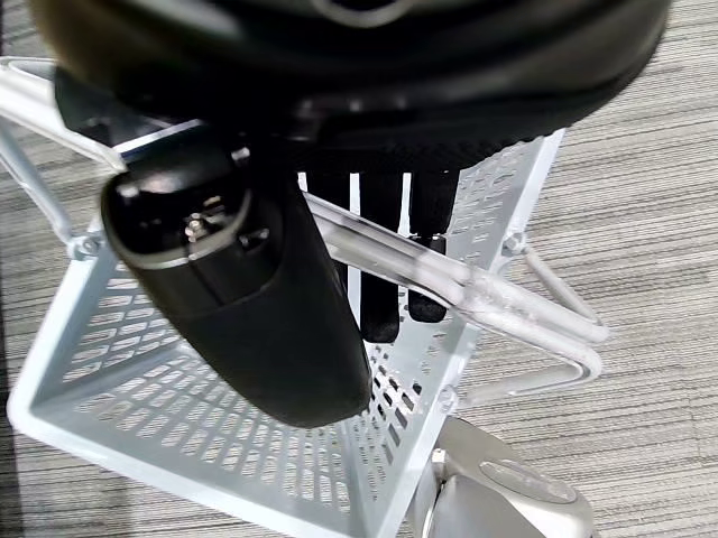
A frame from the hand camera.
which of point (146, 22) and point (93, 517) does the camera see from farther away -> point (93, 517)
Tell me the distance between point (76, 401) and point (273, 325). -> 0.226 m
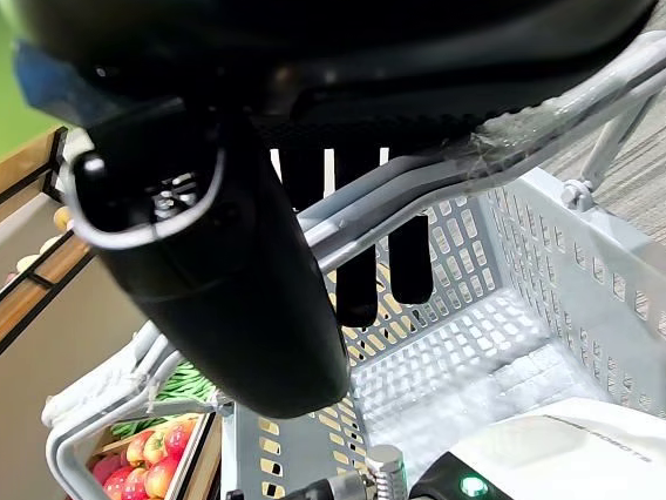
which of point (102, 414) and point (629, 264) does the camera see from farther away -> point (629, 264)
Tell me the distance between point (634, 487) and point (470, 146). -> 0.121 m
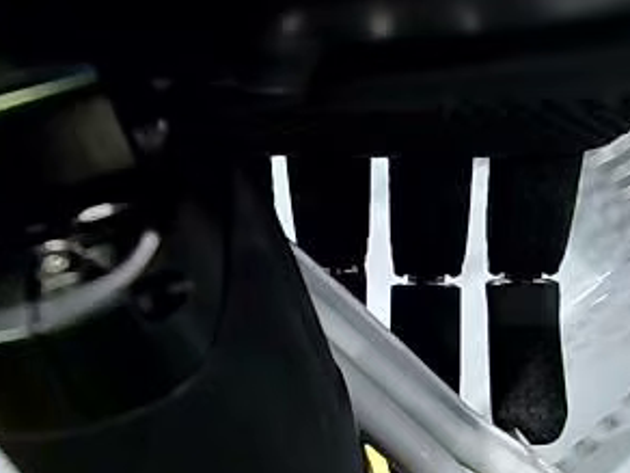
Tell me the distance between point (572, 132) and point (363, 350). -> 0.046 m
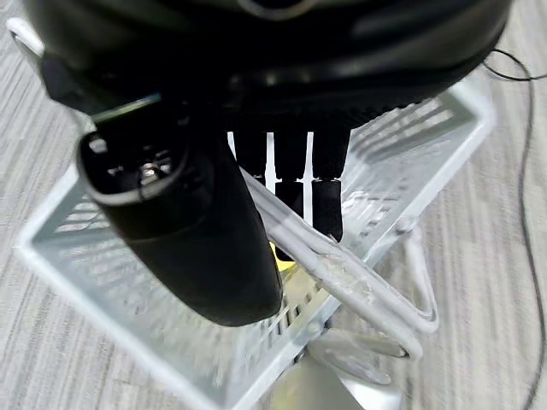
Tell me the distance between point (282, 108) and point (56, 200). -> 0.257 m
